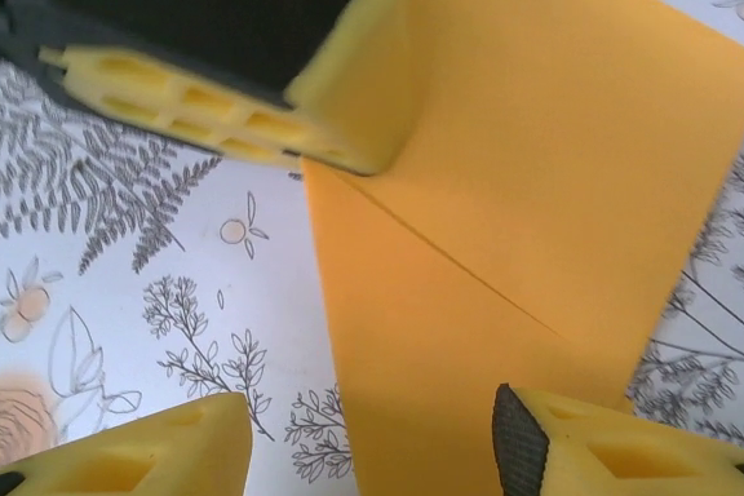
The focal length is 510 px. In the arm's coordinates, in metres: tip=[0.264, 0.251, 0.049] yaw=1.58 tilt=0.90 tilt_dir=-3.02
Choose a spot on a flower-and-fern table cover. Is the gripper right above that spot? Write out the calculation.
Flower-and-fern table cover: pixel (134, 268)
Where the gripper would land: (392, 425)
Gap right in the picture ≈ -0.080 m
Gap up in the picture ≈ 0.049 m
Picture right, in the arm's axes = (cos(yaw), sin(yaw)) = (cos(1.58), sin(1.58)) = (-0.009, 1.000)
Picture up, in the arm's axes = (-sin(yaw), cos(yaw)) = (-1.000, -0.009)
Move = gap right × picture right + gap up × picture up = -0.080 × (-0.009, 1.000) + 0.049 × (-1.000, -0.009) = (-0.048, -0.080) m
Goal = tip + move = (0.264, 0.251) + (-0.048, -0.080) = (0.216, 0.171) m
Distance to move = √((-0.048)² + (-0.080)²) = 0.093 m
Lined up (within 0.02 m)? 0.093 ≥ 0.02, so no
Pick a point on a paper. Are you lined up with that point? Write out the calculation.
Paper: pixel (550, 182)
Where the gripper would land: (392, 425)
Gap right in the picture ≈ 0.045 m
Gap up in the picture ≈ 0.059 m
Picture right, in the arm's axes = (cos(yaw), sin(yaw)) = (cos(1.58), sin(1.58)) = (-0.009, 1.000)
Picture up, in the arm's axes = (-sin(yaw), cos(yaw)) = (-1.000, -0.009)
Move = gap right × picture right + gap up × picture up = 0.045 × (-0.009, 1.000) + 0.059 × (-1.000, -0.009) = (-0.059, 0.044) m
Goal = tip + move = (0.264, 0.251) + (-0.059, 0.044) = (0.205, 0.295) m
Distance to move = √((-0.059)² + 0.044²) = 0.074 m
Lined up (within 0.02 m)? 0.074 ≥ 0.02, so no
